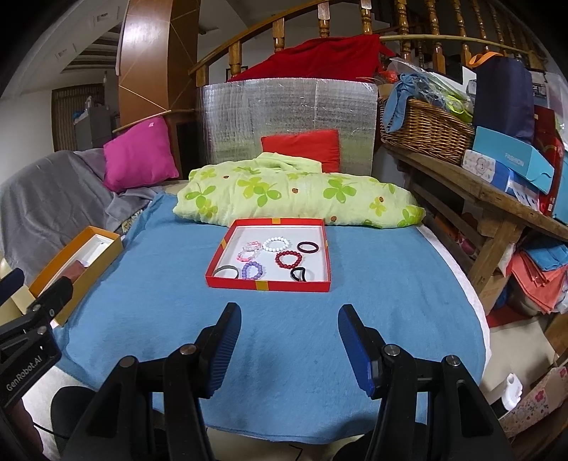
Depth reading at the spot at pixel (238,193)? Roughly is fine.
665 mm.
the depth at the spot at pixel (322,431)? Roughly is fine.
233 mm.
Which one is closer to the lens, the spot at pixel (267,164) or the spot at pixel (262,201), in this image?
The spot at pixel (262,201).
